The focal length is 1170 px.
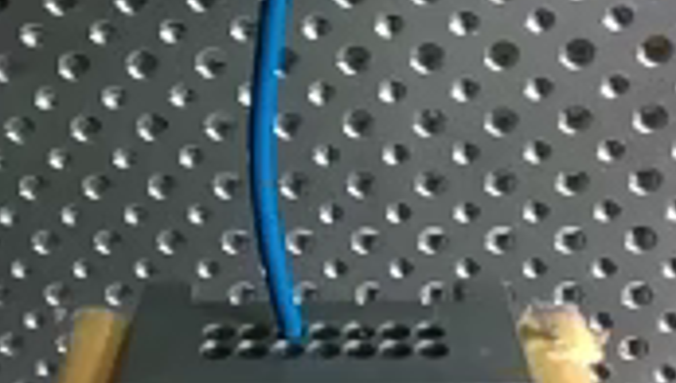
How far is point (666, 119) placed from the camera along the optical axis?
1.065 feet

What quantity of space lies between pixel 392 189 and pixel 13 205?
0.115m

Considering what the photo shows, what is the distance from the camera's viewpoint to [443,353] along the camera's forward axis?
117 millimetres

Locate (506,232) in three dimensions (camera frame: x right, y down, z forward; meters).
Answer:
(0.050, 0.012, 0.354)

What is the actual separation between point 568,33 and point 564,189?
5.0 centimetres

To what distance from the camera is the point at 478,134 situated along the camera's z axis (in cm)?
33.1

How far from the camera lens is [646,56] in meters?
0.317

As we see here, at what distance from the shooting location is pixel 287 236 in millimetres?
357

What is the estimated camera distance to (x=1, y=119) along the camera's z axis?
1.118ft

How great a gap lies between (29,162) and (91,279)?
44 mm

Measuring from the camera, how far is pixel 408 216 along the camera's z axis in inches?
13.72

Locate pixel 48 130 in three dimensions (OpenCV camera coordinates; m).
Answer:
(-0.084, -0.018, 0.342)

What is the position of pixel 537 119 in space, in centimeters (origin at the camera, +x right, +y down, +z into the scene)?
(5.5, -2.0, 32.7)

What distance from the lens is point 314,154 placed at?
0.340 meters

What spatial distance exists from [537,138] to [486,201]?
25 millimetres

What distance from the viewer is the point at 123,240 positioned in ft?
1.183
